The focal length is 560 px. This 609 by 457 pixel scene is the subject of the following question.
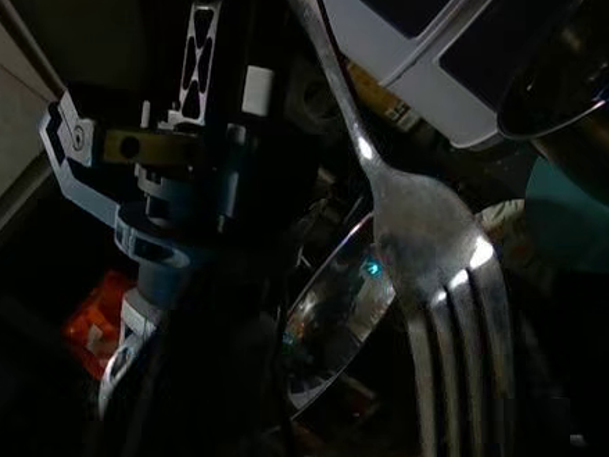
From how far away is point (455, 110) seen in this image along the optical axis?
1.630ft

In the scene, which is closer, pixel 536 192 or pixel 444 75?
pixel 536 192

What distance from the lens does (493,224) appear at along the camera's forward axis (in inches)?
14.91

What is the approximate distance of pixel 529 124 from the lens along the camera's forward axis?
0.308 meters

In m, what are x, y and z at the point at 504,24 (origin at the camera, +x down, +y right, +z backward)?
(-0.163, 0.159, -0.437)

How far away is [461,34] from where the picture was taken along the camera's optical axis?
0.444 meters

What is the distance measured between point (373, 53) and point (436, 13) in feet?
0.210

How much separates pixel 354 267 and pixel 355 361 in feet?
0.506

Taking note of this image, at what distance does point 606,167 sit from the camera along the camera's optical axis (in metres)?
0.253

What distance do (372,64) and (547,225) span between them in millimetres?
242

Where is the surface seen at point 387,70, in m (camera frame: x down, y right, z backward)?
(-0.142, 0.075, -0.496)

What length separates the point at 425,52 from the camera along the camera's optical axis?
1.525 ft

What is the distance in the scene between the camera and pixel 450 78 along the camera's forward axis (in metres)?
0.473

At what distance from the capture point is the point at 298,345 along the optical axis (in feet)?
1.289

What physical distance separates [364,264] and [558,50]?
0.593 ft

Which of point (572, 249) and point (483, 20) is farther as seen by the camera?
point (483, 20)

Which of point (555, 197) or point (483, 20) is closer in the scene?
point (555, 197)
